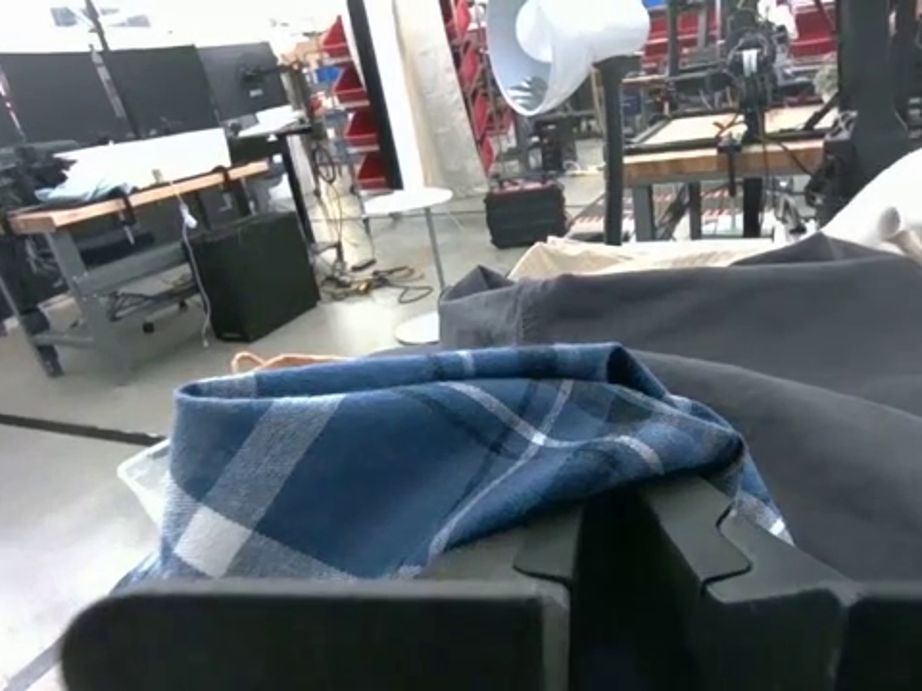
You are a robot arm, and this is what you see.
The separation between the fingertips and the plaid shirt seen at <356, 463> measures 0.042 m.
